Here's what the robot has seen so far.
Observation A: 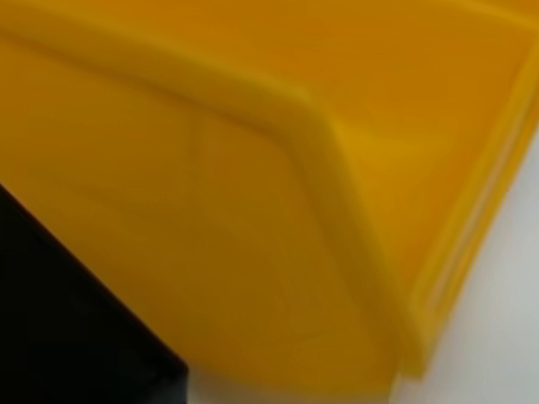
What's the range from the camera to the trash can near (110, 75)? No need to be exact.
About 248 mm.
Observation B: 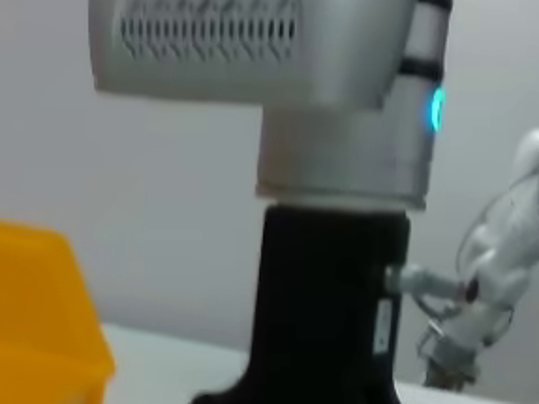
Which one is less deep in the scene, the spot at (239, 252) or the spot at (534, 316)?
That would be the spot at (239, 252).
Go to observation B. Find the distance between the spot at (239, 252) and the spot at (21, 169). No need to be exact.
approx 174 mm
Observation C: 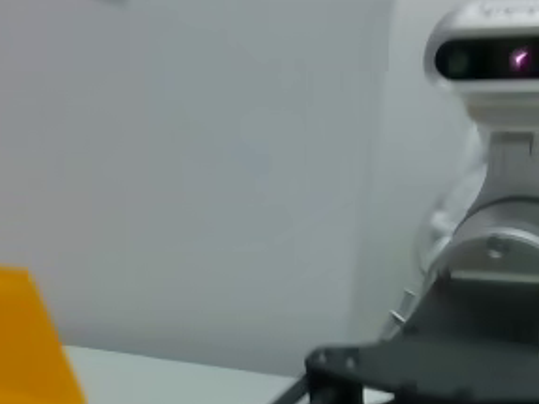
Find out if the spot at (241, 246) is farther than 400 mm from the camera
Yes.
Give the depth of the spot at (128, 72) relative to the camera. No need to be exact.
Depth: 827 mm.
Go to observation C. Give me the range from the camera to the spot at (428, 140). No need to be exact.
The camera is 2484 mm from the spot at (428, 140).
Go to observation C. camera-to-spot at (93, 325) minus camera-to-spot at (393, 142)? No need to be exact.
Close to -1638 mm.
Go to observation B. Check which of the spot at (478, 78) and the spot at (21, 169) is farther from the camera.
My answer is the spot at (478, 78).
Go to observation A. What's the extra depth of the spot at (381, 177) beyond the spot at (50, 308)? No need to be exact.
The spot at (381, 177) is 155 mm farther back.
